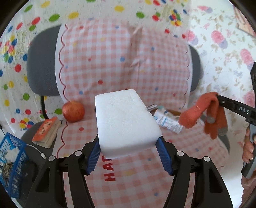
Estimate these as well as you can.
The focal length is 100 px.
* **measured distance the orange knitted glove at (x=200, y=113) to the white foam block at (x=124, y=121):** 124 mm
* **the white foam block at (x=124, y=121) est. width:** 65 mm
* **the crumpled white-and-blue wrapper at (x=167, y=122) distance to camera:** 307 mm
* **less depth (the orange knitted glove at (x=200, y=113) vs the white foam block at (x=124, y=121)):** the white foam block
